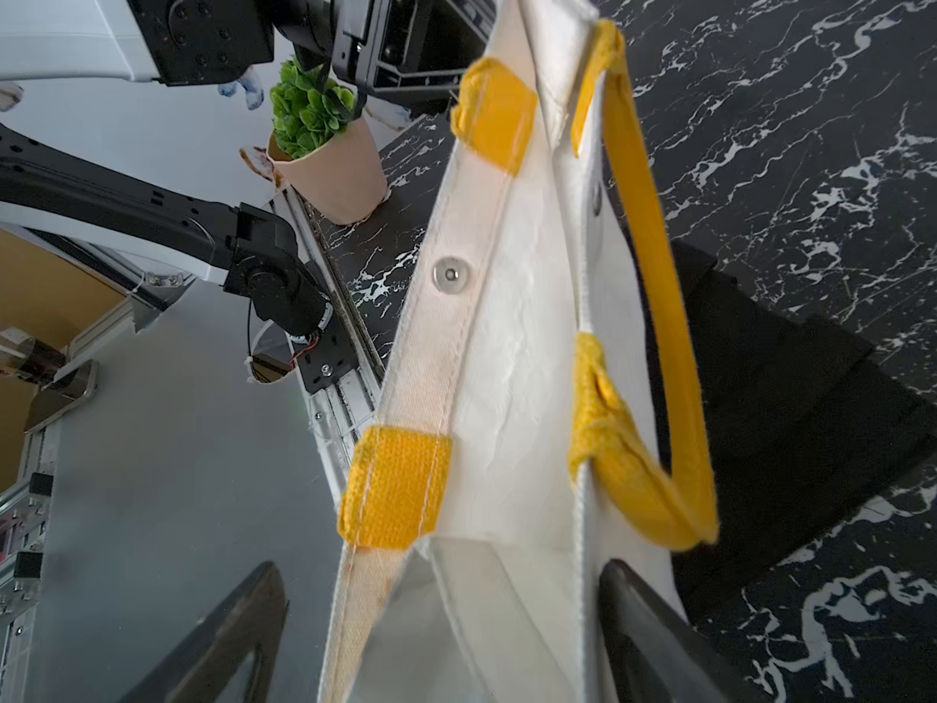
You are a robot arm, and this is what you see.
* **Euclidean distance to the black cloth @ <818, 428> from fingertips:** 32cm
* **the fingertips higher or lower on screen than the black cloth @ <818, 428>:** lower
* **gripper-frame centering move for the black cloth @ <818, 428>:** 26cm to the right, 8cm down
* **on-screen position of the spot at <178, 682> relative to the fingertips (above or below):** below
